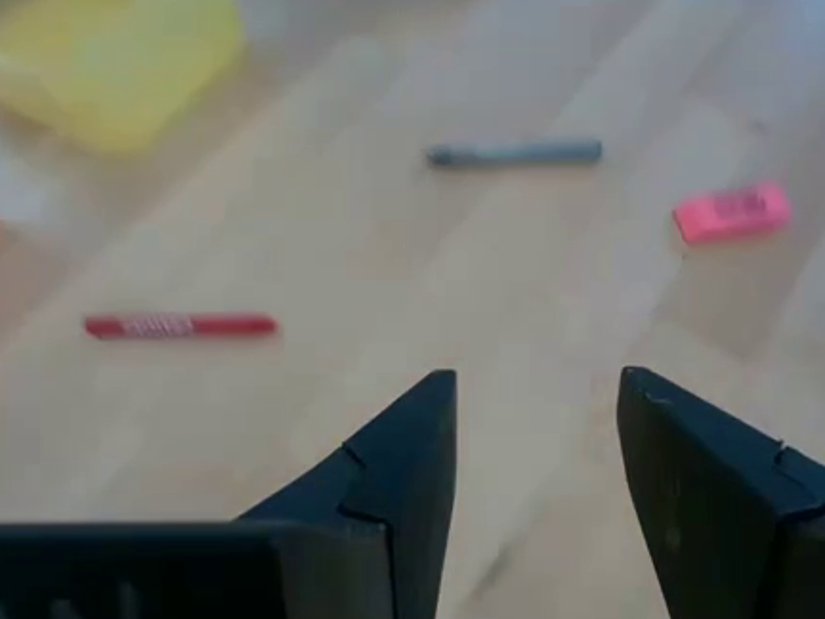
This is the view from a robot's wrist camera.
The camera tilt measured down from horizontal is 61 degrees.
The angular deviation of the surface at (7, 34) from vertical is 88 degrees.
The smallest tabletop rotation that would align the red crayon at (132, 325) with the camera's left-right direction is 2 degrees.
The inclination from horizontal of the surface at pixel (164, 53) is 84 degrees.
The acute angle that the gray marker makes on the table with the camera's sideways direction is 3 degrees.
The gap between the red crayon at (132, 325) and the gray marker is 4.5 in.
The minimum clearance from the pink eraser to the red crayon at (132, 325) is 7.5 in.
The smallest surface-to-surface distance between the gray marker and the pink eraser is 1.9 in.
